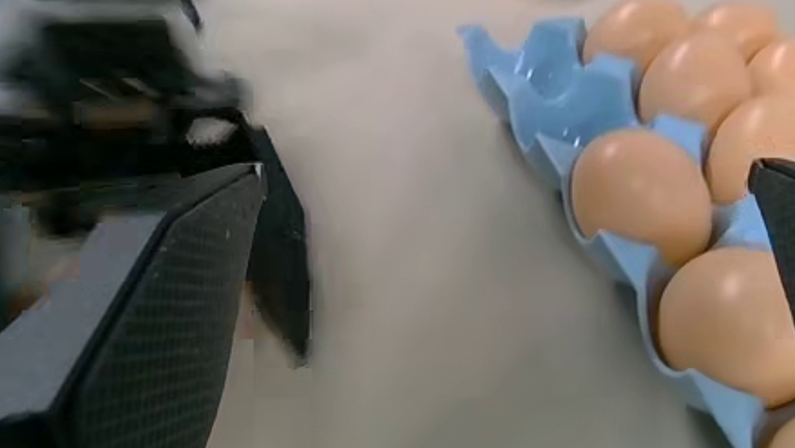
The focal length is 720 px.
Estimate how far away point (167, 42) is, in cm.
19.7
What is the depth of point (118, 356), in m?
0.06
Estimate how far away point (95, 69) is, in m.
0.19
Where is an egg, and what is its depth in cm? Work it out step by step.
Position in the image: (636, 185)
Edges: (575, 168), (710, 215)
Span in the image = sqrt((710 - 575)**2 + (215 - 168)**2) = 143 px
Actual span ~ 4.4 cm
Distance from the camera = focal length * actual span / span in the image = 720 * 4.4 / 143 = 22.2 cm
